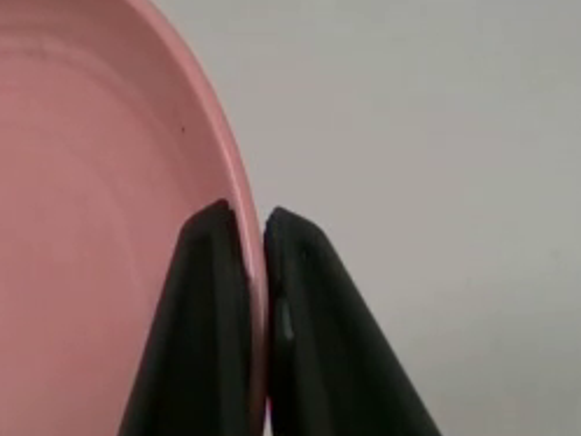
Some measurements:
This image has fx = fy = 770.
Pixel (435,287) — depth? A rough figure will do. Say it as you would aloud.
thirty-six centimetres
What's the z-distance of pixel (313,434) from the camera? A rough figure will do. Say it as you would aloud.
eight centimetres
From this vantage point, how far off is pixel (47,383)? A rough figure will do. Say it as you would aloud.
fourteen centimetres
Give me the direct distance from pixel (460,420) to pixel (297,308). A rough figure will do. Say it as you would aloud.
twenty-four centimetres
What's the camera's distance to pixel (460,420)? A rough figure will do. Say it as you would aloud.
thirty-two centimetres
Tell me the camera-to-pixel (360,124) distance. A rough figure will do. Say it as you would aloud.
forty-five centimetres
